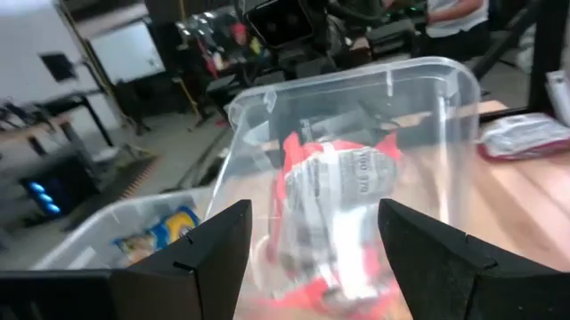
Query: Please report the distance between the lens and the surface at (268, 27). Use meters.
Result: 0.234 meters
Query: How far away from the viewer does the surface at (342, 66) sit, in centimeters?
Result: 25.1 centimeters
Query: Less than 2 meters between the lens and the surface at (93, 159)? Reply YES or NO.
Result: NO
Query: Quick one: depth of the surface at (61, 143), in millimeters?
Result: 3539 millimeters
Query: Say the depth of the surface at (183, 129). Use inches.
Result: 180.2 inches
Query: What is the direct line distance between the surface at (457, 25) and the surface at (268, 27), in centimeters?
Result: 207.1 centimeters
